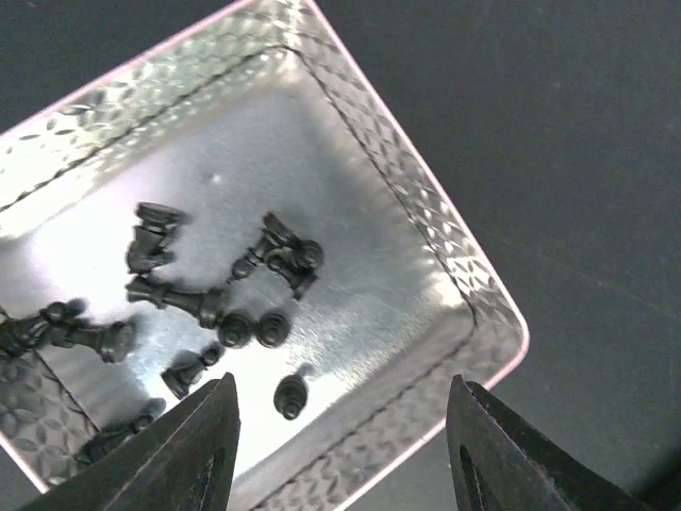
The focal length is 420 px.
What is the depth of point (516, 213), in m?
0.217
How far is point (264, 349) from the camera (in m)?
0.192
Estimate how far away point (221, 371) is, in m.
0.189
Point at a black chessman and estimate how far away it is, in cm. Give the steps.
Pixel: (204, 306)
Opposite edges: (126, 295), (223, 309)
Span in pixels = sqrt((223 - 126)^2 + (309 - 295)^2) = 98 px
Actual span ≈ 4.0 cm
Depth = focal length * actual span / span in pixels = 420 * 4.0 / 98 = 17.1 cm
